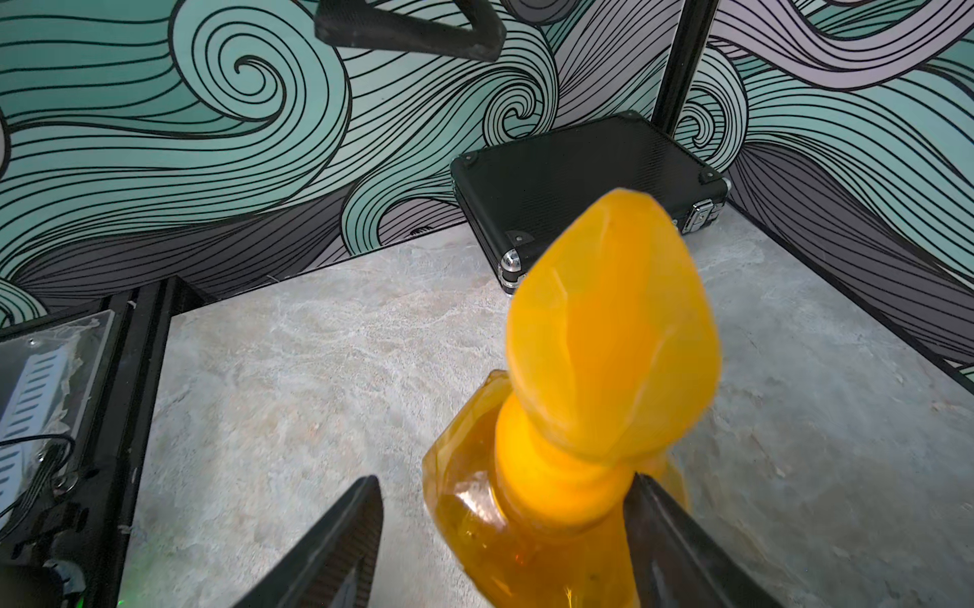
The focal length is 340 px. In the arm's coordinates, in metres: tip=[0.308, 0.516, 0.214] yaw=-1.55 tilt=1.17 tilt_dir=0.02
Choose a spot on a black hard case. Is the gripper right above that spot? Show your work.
Black hard case: at (525, 184)
Where the gripper would land: (498, 495)
Gap right in the picture: about 0.033 m
Gap up in the picture: about 0.351 m
Picture right, in the arm's axes = (cos(yaw), sin(yaw)) = (cos(-1.55), sin(-1.55)) = (0.021, -1.000)
Picture up, in the arm's axes = (-sin(yaw), cos(yaw)) = (1.000, 0.021)
Move = gap right * picture right + gap up * picture up = 0.033 * (0.021, -1.000) + 0.351 * (1.000, 0.021) = (0.352, -0.026) m
Goal = tip + move = (0.308, 0.516) + (0.352, -0.026) = (0.660, 0.490) m
Distance to move = sqrt(0.352^2 + (-0.026)^2) = 0.353 m
Lined up (within 0.02 m)? 0.353 >= 0.02, so no
